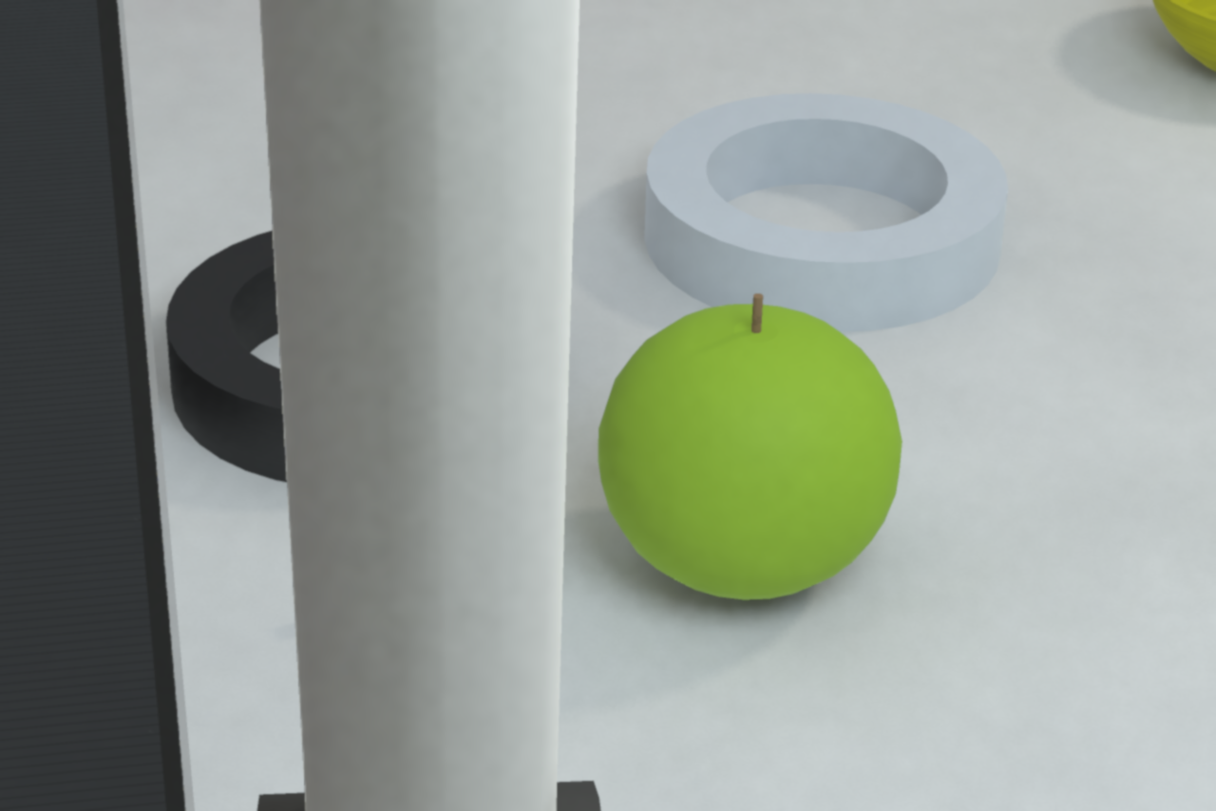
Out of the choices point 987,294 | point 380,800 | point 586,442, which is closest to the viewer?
point 380,800

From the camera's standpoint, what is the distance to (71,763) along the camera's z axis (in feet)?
6.132

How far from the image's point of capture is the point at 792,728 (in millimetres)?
673

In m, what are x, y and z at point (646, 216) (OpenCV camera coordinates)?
(0.012, -0.060, 0.870)

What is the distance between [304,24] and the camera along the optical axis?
0.340 meters

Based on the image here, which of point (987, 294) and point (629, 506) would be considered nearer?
point (629, 506)

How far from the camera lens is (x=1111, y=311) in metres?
0.846

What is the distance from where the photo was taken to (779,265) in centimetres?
82.3

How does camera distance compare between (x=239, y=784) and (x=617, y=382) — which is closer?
(x=239, y=784)

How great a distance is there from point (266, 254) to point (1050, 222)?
256 millimetres

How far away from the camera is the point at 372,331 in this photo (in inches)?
14.39

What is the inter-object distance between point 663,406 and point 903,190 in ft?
0.795

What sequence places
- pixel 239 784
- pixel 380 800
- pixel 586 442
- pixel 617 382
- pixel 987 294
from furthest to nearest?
pixel 987 294
pixel 586 442
pixel 617 382
pixel 239 784
pixel 380 800

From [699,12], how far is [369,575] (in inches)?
25.80

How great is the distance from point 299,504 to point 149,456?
45.74 inches

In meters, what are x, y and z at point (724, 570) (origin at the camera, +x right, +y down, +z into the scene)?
(0.029, 0.041, 0.687)

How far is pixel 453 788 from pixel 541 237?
0.329ft

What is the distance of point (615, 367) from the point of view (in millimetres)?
813

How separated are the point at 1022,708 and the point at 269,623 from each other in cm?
19.1

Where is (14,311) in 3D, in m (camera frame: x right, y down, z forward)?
(-0.509, -0.080, 2.368)

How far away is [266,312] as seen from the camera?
0.817 meters

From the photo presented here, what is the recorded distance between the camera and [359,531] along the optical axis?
1.281 feet
